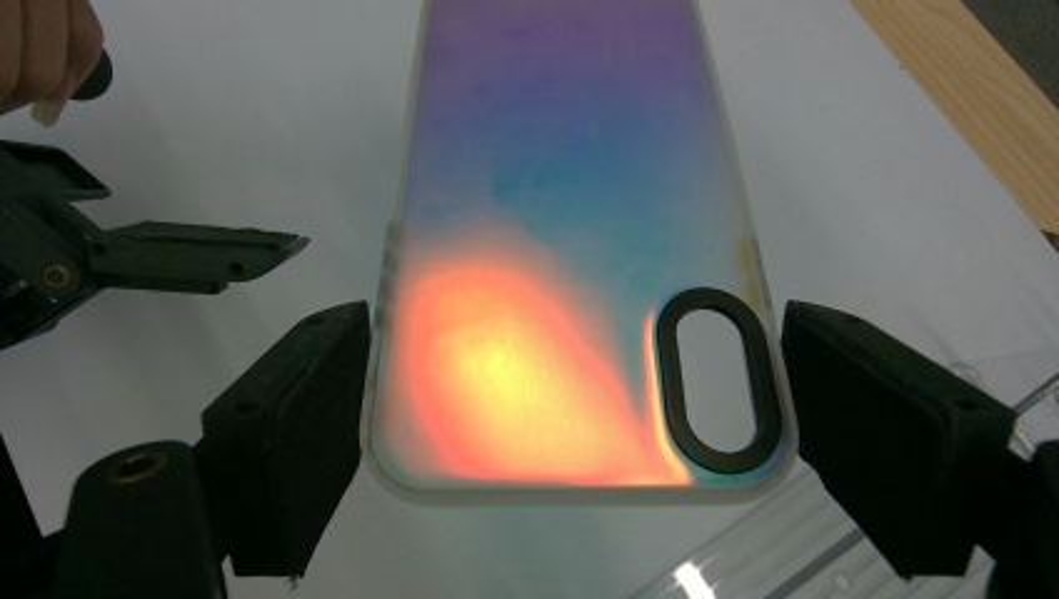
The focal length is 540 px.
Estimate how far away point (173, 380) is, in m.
0.249
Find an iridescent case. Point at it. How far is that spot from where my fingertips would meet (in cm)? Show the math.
Where the fingertips would meet: at (570, 339), depth ≈ 11.2 cm
Iridescent case: at (570, 238), depth ≈ 9.2 cm
Ahead = object depth − fingertip depth = 9.2 − 11.2 = -2.0 cm
Right of the fingertips ≈ -0.2 cm
Down from the fingertips ≈ -1.9 cm
Distance = √(ahead² + right² + down²) = √((-2.0)² + (-0.2)² + (-1.9)²) = 2.8 cm
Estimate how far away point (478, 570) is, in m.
0.240
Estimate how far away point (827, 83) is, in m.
0.318
